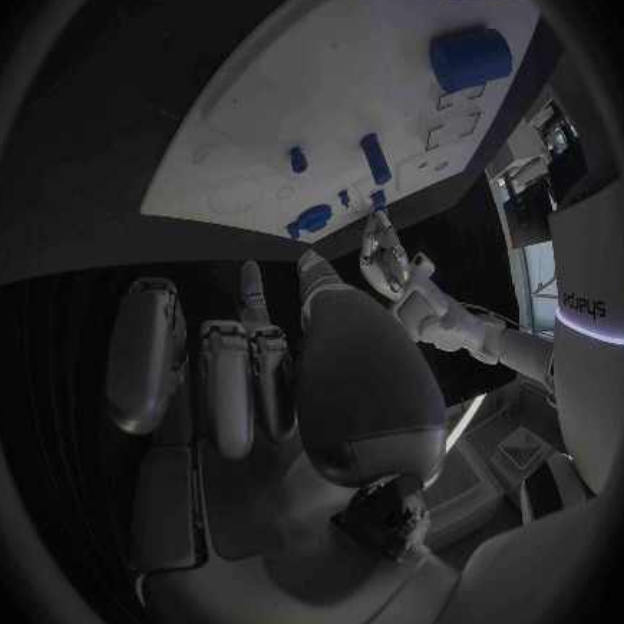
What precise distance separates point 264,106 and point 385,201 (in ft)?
0.863

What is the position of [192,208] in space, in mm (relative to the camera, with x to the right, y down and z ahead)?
(-126, -88, 168)

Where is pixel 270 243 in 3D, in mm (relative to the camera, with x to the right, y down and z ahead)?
(-84, -112, 376)

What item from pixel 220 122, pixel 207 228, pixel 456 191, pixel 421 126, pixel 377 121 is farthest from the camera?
pixel 456 191

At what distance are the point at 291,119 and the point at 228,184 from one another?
0.088 m

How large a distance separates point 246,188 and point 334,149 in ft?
0.316

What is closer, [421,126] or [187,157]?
[187,157]

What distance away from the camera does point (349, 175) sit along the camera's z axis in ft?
0.756

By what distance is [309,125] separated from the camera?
0.384ft

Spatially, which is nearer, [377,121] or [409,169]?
[377,121]

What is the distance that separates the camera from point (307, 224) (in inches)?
12.01

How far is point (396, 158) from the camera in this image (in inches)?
8.52

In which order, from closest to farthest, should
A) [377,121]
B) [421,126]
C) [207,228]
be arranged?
[377,121] → [421,126] → [207,228]

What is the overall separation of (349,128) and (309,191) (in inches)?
4.35

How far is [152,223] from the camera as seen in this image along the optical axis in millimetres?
158

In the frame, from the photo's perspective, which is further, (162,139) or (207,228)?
(207,228)

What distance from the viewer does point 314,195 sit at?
252mm

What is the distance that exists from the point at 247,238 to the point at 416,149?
0.937 feet

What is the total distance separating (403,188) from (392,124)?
19.7 cm

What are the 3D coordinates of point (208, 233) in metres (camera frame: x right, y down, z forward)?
(-0.144, -0.089, 0.237)

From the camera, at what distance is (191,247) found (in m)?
0.249

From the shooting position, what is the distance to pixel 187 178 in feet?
0.418

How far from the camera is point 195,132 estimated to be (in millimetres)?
95
